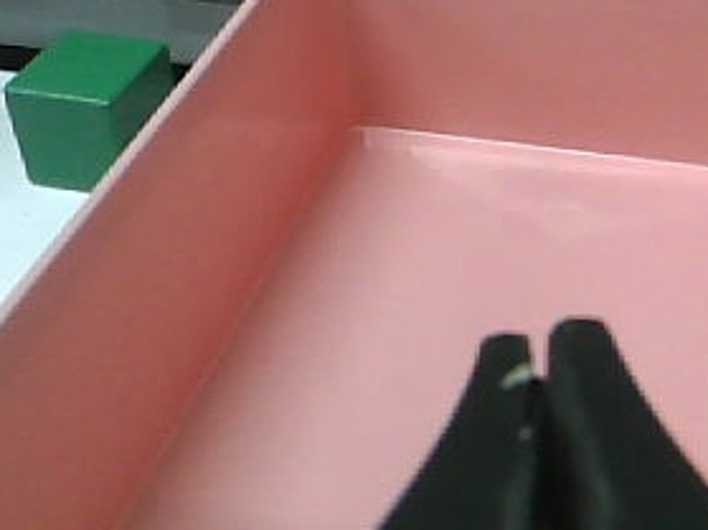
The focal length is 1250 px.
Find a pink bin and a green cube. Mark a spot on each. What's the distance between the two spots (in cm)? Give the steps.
Pink bin: at (445, 138), depth ≈ 55.8 cm
Green cube: at (90, 87), depth ≈ 50.9 cm
Difference in the image plane ≈ 14.2 cm
Depth difference = 55.8 - 50.9 = 4.9 cm
Total distance = √(difference in the image plane² + depth difference²) = √(14.2² + 4.9²) = 15.0 cm
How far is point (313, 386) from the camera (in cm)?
43.6
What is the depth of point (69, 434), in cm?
35.8
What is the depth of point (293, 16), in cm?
49.5
